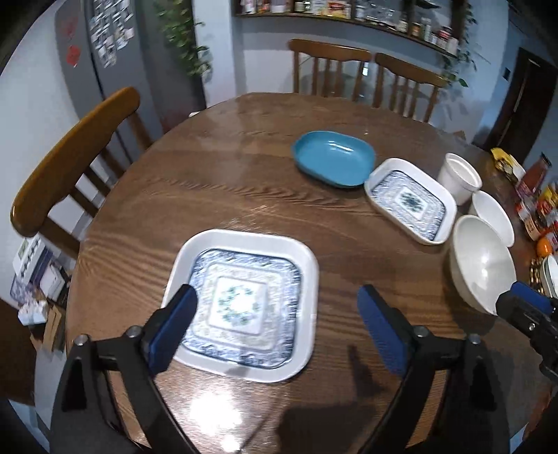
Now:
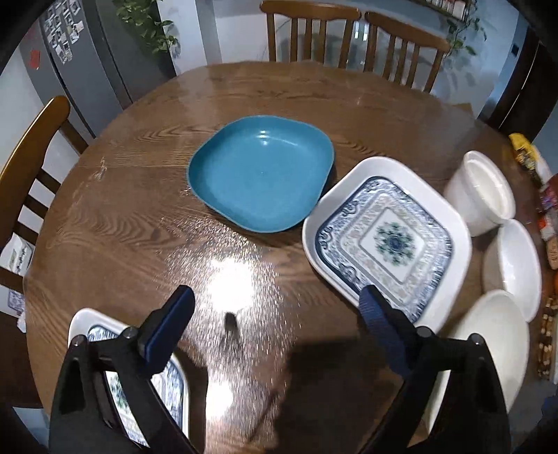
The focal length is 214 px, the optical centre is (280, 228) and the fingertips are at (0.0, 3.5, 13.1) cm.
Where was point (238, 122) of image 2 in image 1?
[314, 133]
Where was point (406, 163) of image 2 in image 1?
[412, 163]
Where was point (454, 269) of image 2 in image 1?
[447, 218]
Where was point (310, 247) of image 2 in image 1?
[369, 196]
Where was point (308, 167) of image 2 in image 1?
[359, 161]
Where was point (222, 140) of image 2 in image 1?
[306, 141]
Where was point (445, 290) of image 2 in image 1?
[444, 227]
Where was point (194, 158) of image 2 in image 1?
[294, 148]
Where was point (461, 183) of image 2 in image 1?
[446, 172]
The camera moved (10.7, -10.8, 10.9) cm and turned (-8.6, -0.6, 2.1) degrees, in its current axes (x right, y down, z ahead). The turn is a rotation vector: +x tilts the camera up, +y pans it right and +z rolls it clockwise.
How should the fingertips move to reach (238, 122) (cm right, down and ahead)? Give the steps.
Same point in image 1: (314, 133)
Lens distortion: too large to triangulate
Estimated depth ≈ 22.7 cm
Right of the camera ≈ -4.9 cm
Down from the camera ≈ -12.4 cm
From the fingertips = (right, down, depth) - fingertips = (-4.9, -12.4, 22.7) - (0.0, 3.5, 13.1) = (-4.9, -15.9, 9.6) cm
If I closed now, would that point be between the fingertips? no
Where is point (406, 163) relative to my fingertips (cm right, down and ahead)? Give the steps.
Same point in image 1: (412, 163)
Lens distortion: too large to triangulate
Estimated depth ≈ 22.7 cm
Right of the camera ≈ 15.8 cm
Down from the camera ≈ -8.1 cm
From the fingertips = (right, down, depth) - fingertips = (15.8, -8.1, 22.7) - (0.0, 3.5, 13.1) = (15.8, -11.6, 9.6) cm
If I closed now, would that point be between the fingertips? no
